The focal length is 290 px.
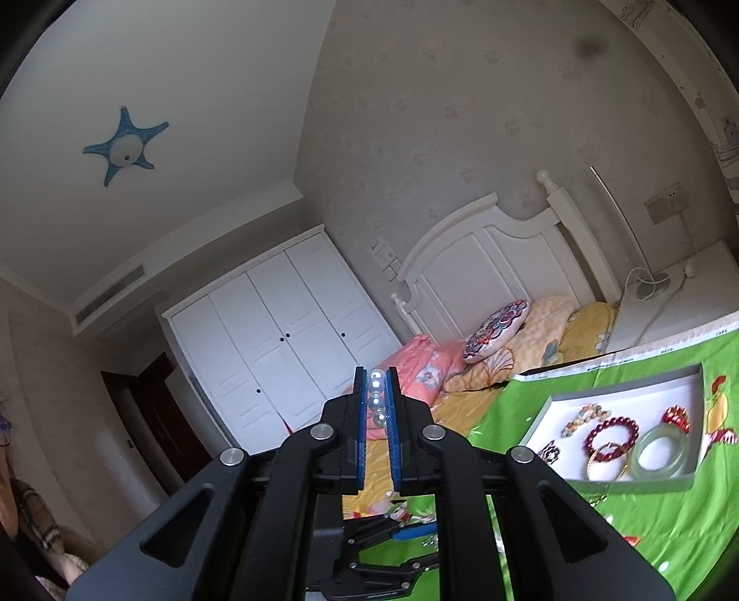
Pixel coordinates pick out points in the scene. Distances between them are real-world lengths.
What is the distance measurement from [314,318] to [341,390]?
0.660 meters

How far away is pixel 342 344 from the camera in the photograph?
2447 mm

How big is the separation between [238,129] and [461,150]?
1.629 metres

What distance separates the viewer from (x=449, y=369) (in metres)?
1.358

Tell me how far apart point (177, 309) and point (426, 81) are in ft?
8.131

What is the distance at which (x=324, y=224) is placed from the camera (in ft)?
8.735

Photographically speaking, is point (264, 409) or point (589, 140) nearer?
point (589, 140)

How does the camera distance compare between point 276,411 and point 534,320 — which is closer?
point 534,320

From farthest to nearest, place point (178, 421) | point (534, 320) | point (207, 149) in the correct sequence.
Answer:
point (178, 421) > point (207, 149) > point (534, 320)

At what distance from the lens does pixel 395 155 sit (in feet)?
4.766

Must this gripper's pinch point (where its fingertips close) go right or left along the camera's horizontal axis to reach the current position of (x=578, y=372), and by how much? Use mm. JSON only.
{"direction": "right", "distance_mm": 402}

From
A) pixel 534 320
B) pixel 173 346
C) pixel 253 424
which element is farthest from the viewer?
pixel 173 346

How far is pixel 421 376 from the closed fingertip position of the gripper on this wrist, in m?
1.236

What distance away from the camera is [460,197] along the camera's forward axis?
127.6 cm

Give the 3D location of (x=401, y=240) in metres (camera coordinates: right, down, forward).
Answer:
(0.192, -0.437, 1.846)

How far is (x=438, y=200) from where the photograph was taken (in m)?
1.404

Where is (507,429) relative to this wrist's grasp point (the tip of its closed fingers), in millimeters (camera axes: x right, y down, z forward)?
(253, 195, 327)

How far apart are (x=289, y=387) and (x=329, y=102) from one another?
2206mm

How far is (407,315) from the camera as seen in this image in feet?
7.150

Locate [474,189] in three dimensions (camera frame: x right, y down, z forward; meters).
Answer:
(0.473, -0.543, 1.185)

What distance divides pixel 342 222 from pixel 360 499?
207.0 centimetres

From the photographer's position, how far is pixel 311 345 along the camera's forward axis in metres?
2.367

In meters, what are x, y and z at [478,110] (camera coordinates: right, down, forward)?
(0.442, -0.814, 0.920)

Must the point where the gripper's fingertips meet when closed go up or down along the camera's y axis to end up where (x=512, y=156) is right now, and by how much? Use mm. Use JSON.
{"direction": "up", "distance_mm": 639}

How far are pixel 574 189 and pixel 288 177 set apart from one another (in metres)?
2.622

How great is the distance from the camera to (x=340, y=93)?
1.466 meters
